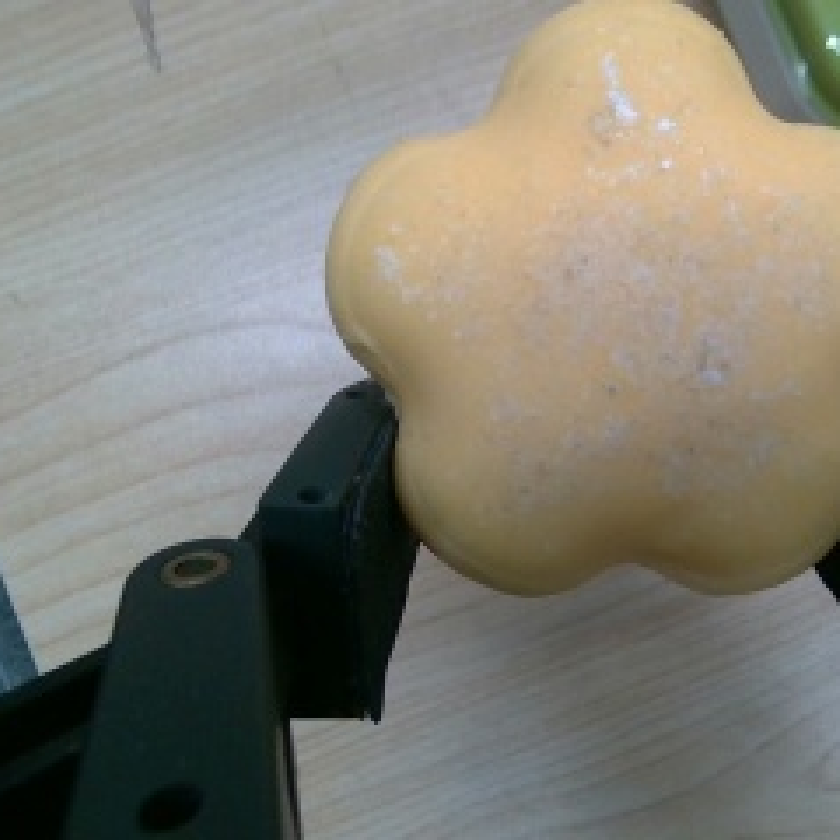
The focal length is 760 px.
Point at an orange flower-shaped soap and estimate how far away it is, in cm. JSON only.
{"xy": [635, 260], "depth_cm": 7.5}
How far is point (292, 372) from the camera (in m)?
0.15
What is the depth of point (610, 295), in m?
0.07
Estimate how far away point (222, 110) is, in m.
0.15
